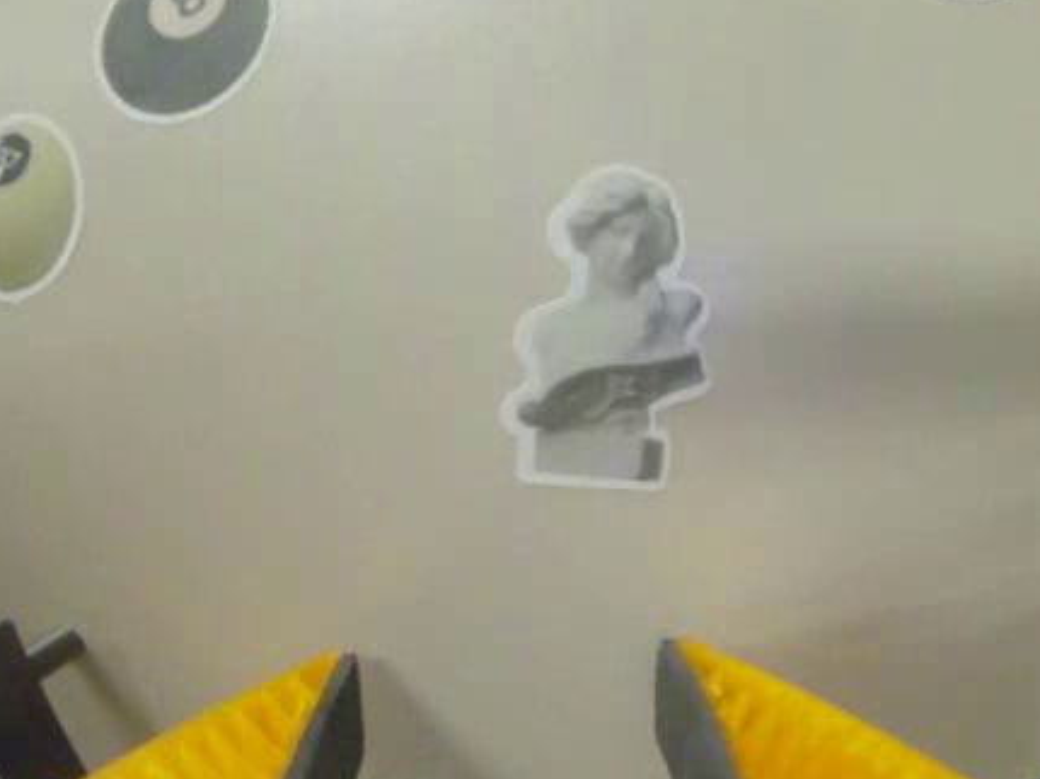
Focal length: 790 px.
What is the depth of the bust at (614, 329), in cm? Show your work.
Real span: about 3.0 cm
Edges: (522, 317), (699, 341)
Apparent span = sqrt((699 - 522)^2 + (341 - 317)^2) = 179 px
Distance from the camera = focal length * real span / apparent span = 790 * 3.0 / 179 = 13.2 cm
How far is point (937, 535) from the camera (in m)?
0.128
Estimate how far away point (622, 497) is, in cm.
13.3
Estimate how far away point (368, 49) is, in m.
0.130
